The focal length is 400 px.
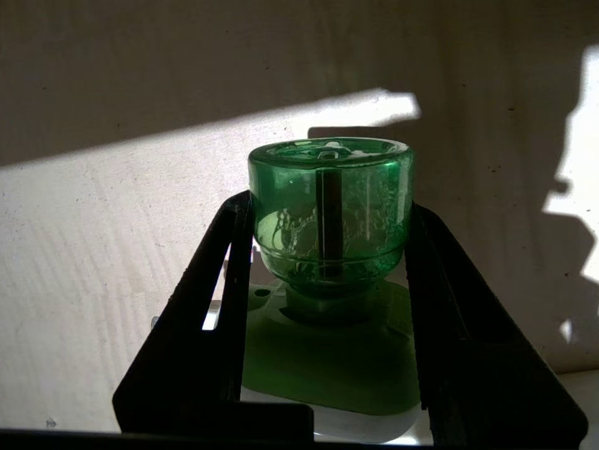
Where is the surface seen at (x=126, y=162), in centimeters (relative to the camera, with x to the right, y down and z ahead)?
(-8.6, -3.1, 20.0)

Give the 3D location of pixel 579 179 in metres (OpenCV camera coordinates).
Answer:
(0.096, -0.016, 0.138)

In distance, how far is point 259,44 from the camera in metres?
0.16

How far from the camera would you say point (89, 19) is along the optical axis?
0.598 feet

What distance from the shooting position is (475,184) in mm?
149

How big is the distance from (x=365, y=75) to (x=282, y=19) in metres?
0.04

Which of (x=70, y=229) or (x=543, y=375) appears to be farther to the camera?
(x=70, y=229)

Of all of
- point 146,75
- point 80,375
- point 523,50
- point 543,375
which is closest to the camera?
point 543,375

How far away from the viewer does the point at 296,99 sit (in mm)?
163

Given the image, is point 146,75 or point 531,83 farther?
point 146,75

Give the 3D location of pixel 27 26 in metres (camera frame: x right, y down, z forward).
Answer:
(-0.132, -0.097, 0.194)

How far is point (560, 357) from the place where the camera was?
0.16 metres

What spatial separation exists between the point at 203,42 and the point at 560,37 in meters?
0.13

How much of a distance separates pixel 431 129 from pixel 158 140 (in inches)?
4.83

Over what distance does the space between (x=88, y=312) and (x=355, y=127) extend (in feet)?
0.62

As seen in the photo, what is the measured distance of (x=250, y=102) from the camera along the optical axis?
0.557ft

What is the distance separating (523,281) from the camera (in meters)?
0.15

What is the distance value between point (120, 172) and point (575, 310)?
209 mm

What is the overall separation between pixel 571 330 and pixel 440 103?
99mm

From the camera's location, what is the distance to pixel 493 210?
0.15 metres

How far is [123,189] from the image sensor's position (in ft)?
0.67

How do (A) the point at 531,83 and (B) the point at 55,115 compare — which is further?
(B) the point at 55,115

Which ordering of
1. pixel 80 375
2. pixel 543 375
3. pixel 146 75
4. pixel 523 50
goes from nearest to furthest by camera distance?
pixel 543 375, pixel 523 50, pixel 146 75, pixel 80 375
